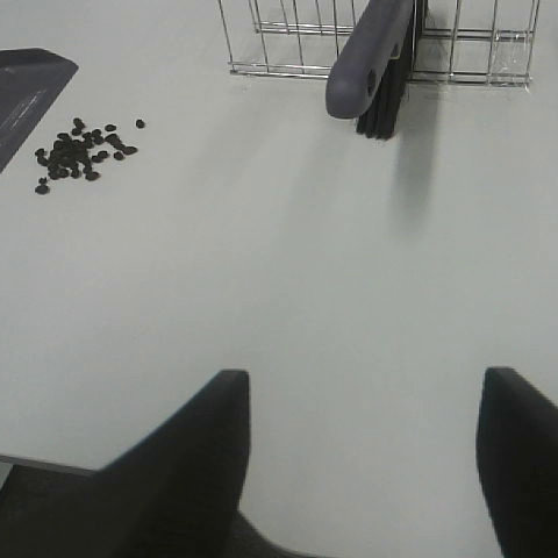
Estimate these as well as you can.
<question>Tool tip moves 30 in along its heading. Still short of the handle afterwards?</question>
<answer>no</answer>
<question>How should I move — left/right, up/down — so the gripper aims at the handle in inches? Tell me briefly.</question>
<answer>Adjust 0.6 in to the right and 2.8 in up.</answer>
